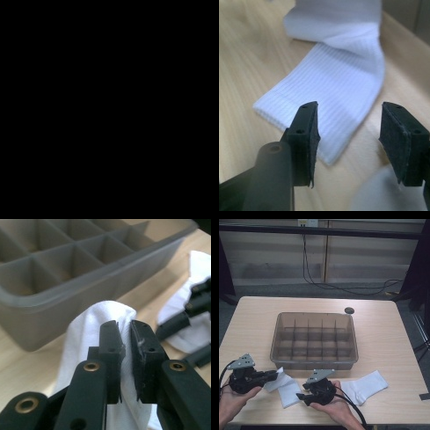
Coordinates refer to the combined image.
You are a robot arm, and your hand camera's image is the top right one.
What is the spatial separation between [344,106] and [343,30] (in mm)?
61

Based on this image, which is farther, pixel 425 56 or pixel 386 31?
pixel 386 31

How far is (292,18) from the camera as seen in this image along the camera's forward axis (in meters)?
0.167

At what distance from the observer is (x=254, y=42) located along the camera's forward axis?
0.631 ft

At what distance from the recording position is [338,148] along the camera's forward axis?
12.1 cm

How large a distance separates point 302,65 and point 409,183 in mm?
123

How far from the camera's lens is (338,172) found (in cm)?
11.4

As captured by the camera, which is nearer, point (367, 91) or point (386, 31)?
point (367, 91)

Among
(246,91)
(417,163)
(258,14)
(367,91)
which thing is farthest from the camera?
(258,14)

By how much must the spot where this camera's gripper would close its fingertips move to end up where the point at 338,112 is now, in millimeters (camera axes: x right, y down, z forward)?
(-4, -1, 23)

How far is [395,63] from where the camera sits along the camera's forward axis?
14.6cm

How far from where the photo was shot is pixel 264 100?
152mm

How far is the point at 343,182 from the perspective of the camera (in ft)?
0.365

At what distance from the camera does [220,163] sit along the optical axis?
13.2 centimetres

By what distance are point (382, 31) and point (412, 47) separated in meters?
0.031

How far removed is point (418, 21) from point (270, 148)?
0.460 feet

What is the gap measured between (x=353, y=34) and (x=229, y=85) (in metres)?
0.114

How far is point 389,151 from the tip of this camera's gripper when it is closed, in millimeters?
34

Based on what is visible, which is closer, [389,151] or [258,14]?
[389,151]

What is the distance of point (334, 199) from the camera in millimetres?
108

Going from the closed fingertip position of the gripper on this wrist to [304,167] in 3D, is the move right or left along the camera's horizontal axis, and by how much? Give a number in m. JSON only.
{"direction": "left", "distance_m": 0.021}

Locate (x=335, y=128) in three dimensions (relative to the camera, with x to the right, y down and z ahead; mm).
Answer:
(8, 16, 129)

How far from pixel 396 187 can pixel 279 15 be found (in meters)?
0.199

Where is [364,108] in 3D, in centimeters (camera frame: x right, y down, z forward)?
(2.8, 0.2, 13.2)

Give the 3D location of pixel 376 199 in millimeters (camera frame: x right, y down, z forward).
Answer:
(28, 52, 103)

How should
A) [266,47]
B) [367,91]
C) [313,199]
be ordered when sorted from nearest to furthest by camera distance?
1. [313,199]
2. [367,91]
3. [266,47]

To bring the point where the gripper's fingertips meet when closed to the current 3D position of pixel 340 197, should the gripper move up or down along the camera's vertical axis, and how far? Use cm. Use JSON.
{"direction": "down", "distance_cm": 4.6}
